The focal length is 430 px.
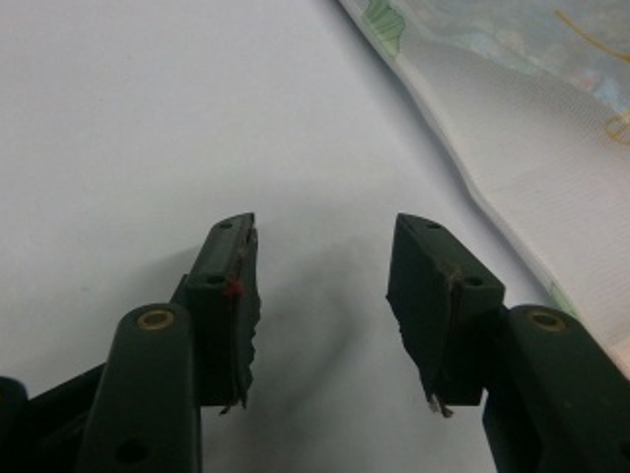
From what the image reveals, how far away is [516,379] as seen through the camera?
0.063m

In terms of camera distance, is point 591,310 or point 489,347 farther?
point 591,310

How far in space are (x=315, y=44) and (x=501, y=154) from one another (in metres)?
0.080

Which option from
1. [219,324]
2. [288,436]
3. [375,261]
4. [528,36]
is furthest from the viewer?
[528,36]

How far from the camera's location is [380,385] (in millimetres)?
114

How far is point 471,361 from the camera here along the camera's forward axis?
7.6 cm

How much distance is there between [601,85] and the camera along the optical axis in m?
0.157

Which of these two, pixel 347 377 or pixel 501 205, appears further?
pixel 501 205

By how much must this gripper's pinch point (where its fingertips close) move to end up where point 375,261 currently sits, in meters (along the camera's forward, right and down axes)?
(0.016, 0.016, 0.000)

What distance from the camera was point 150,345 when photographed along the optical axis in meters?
0.059

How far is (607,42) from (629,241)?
0.244 ft

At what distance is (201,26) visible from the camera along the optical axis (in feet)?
0.535

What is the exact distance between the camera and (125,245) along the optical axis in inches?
4.80

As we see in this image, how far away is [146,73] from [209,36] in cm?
2.9

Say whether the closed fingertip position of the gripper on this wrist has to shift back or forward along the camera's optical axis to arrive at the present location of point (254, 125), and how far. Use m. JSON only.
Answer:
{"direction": "forward", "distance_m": 0.032}

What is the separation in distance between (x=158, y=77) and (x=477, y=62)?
114mm

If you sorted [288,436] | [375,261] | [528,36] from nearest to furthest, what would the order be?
[288,436], [375,261], [528,36]

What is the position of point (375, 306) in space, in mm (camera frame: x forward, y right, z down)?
(124, 17, 20)

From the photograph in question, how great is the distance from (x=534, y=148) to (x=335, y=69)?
7.5 cm

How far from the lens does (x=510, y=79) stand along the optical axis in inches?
6.09

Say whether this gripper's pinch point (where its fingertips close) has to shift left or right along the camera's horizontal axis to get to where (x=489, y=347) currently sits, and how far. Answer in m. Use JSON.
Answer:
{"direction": "right", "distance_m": 0.027}

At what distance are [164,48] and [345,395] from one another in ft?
0.448

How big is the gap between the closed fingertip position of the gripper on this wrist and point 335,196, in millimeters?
32

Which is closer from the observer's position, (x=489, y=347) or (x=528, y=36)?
(x=489, y=347)

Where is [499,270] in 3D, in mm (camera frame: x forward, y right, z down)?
(134, 56, 11)

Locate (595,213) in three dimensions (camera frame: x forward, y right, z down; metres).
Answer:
(0.143, 0.090, -0.007)

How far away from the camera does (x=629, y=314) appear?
0.129 m
